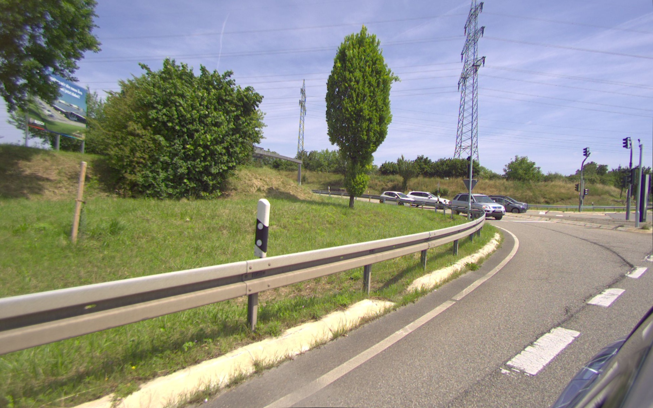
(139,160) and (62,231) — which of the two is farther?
(139,160)

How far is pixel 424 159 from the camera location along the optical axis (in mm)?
66665

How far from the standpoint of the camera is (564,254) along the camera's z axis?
917 cm

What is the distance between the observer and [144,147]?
1215 cm

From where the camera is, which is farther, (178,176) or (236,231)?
(178,176)

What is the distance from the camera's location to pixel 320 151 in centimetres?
7804

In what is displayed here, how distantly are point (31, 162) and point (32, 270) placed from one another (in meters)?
9.48

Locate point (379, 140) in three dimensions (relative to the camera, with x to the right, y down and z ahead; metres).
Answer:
(2.52, -2.52, 14.77)

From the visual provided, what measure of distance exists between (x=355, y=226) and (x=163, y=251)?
665 centimetres

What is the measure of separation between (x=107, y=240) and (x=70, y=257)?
2.66ft

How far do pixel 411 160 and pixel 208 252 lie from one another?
59.3m

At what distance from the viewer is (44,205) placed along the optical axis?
8801mm

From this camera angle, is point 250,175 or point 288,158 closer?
point 250,175

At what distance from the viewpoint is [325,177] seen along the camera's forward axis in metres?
73.0

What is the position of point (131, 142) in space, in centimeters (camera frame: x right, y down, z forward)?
(-678, -196, 1198)

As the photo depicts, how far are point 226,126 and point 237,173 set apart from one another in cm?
207

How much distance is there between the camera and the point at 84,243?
6.26m

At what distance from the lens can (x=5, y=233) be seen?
6217mm

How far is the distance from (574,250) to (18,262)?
13.1 metres

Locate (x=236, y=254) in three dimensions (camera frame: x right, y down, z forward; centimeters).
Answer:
(-184, 112, 722)

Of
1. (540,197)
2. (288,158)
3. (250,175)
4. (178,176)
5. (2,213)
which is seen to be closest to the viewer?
(2,213)

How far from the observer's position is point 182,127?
12552 mm

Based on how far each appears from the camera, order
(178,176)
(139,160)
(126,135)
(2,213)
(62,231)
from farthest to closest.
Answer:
(126,135) → (178,176) → (139,160) → (2,213) → (62,231)
